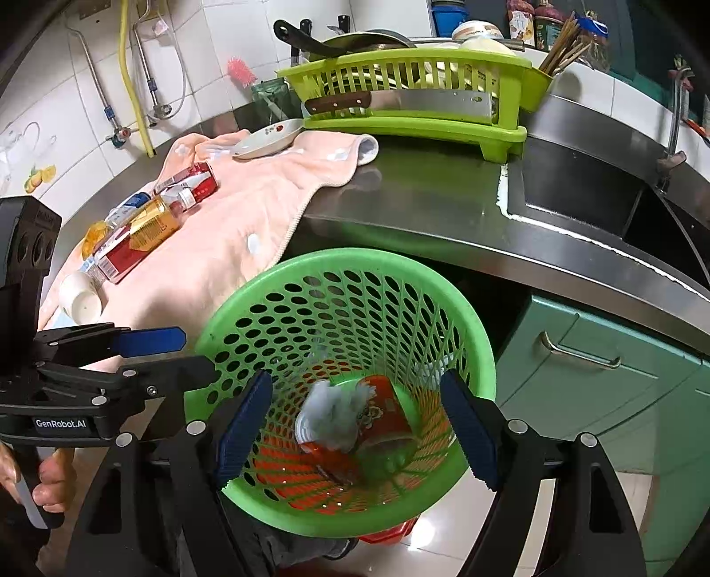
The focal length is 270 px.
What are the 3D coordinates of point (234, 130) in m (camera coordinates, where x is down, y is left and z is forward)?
(-0.456, 0.320, 0.573)

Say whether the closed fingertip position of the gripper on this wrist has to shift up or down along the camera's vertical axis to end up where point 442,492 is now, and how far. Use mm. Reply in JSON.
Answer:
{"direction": "down", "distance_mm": 84}

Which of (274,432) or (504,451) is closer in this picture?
(504,451)

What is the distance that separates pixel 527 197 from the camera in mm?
268

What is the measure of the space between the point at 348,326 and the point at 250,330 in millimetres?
129

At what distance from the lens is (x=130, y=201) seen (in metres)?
0.378

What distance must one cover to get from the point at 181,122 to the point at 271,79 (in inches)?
11.75

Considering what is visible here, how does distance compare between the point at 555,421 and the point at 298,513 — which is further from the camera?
the point at 555,421

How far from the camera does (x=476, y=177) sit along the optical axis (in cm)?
31.5

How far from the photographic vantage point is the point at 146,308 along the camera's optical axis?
238 mm

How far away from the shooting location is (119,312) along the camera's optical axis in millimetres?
246

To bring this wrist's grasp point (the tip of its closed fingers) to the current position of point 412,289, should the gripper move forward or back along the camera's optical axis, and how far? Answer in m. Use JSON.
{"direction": "forward", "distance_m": 0.143}

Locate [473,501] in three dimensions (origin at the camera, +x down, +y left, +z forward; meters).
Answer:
(0.596, -0.355, 0.595)

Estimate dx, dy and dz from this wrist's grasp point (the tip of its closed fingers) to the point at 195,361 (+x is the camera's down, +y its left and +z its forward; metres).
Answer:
(-0.006, 0.082, -0.009)

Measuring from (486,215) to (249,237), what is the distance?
0.272 m

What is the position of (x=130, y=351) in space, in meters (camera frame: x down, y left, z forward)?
(0.035, 0.157, 0.142)

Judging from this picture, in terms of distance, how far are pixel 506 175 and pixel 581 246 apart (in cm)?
16.1

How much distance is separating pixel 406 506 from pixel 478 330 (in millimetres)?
144

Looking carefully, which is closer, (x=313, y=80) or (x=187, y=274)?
(x=187, y=274)

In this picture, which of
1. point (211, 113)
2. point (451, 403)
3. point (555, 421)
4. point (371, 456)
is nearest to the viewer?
point (451, 403)

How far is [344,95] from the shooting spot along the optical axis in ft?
1.116

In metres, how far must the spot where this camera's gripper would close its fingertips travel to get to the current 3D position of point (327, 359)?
0.283

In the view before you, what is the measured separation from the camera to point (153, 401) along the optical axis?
0.208m

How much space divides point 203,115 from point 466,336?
0.888 m

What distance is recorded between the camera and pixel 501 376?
35.6cm

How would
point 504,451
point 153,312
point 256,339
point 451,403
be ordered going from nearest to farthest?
point 504,451 → point 451,403 → point 153,312 → point 256,339

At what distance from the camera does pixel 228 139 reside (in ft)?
1.846
